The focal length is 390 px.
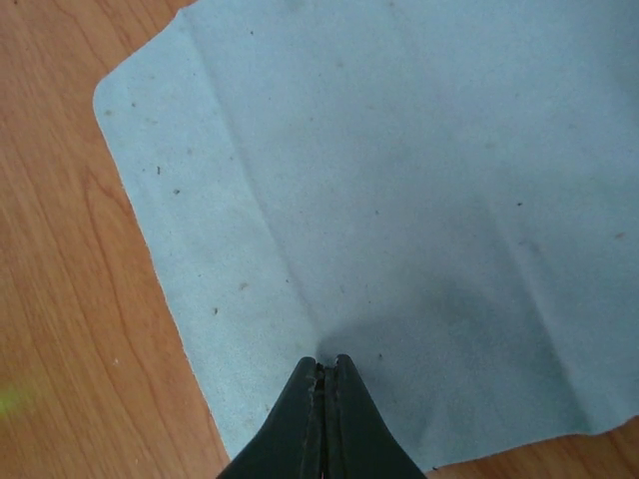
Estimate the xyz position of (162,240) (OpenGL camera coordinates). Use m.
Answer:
(-0.046, -0.001, -0.113)

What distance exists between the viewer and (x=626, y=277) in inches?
3.02

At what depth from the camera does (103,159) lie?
121 mm

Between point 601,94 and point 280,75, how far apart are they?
0.070 m

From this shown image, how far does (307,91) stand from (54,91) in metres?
0.092

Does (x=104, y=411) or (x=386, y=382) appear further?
(x=104, y=411)

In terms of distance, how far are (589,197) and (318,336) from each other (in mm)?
67

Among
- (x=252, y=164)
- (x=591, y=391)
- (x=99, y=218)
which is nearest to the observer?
(x=591, y=391)

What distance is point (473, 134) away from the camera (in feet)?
0.275

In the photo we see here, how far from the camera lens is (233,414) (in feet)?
0.347

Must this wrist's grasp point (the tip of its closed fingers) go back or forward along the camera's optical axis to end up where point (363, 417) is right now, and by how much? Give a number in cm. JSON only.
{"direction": "back", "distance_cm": 3.2}

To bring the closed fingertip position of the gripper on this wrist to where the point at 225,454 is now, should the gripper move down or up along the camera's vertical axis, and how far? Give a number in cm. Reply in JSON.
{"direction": "down", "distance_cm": 2.8}

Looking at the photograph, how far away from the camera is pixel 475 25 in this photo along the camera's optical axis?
0.272 ft

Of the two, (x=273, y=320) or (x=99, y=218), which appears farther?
(x=99, y=218)

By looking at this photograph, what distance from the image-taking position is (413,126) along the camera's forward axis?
8.8 centimetres

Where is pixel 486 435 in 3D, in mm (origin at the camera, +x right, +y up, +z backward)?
(37, -44, -85)

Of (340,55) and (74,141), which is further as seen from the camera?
(74,141)

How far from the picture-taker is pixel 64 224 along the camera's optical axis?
0.420ft

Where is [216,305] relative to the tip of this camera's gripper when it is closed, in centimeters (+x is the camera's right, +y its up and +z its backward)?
(-3.0, 1.4, -1.2)

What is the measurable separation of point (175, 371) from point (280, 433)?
0.066 m

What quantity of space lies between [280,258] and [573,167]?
0.069m

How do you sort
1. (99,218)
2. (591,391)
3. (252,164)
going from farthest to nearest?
1. (99,218)
2. (252,164)
3. (591,391)

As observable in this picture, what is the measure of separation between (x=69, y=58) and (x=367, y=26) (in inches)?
3.91

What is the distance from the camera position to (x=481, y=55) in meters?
0.083

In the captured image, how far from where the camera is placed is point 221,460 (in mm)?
109

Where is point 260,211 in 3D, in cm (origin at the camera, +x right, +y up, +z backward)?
(-1.5, 0.7, -10.2)

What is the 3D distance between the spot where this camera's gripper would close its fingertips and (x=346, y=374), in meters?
0.017
